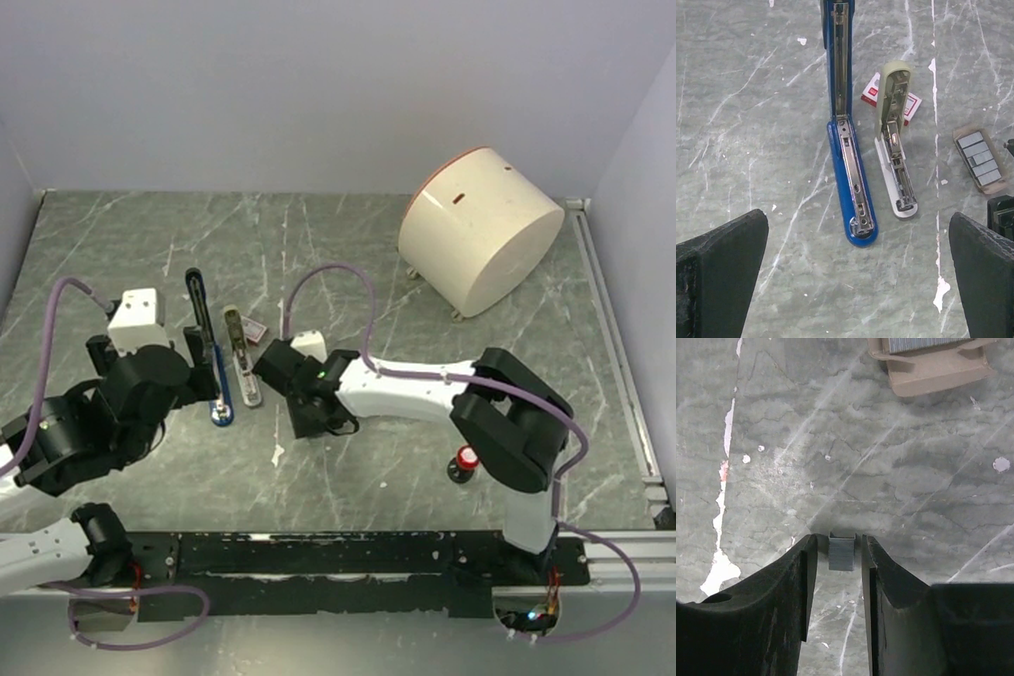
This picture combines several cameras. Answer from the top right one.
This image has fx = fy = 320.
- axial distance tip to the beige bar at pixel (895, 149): 0.18 m
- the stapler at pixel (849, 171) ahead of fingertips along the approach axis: 0.15 m
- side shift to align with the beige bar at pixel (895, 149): 0.03 m right
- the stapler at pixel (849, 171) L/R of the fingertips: Left
